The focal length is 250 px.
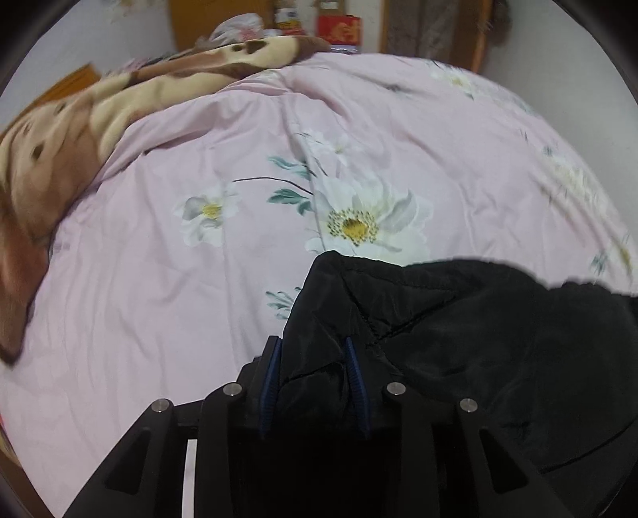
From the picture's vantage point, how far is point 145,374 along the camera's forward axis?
18.4 centimetres

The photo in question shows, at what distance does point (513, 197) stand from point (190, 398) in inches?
17.97

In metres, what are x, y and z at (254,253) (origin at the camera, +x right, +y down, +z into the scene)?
(-0.057, -0.024, 0.220)

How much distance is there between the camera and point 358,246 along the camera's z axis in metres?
0.238

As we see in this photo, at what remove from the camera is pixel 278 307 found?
0.674ft

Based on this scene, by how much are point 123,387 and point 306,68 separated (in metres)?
0.667

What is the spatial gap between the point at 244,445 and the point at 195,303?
180 millimetres

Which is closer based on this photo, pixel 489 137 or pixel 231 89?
pixel 489 137

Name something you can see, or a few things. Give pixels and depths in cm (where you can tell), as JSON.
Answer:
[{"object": "red box", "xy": [339, 28]}, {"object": "pink floral cover", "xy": [179, 279], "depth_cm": 22.3}, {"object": "black quilted jacket", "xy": [478, 339], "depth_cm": 15.0}]

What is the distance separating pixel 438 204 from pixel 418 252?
0.077 m

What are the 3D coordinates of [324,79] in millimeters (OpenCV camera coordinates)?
(16, -415, 387)

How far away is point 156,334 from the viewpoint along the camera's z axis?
0.661 ft

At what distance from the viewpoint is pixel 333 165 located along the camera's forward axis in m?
0.280

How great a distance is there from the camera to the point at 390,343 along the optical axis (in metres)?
0.151

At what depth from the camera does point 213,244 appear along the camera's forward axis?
23.4cm

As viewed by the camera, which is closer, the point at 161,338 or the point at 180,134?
the point at 161,338

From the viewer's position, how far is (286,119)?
0.327 metres

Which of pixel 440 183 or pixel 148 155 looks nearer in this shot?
pixel 440 183
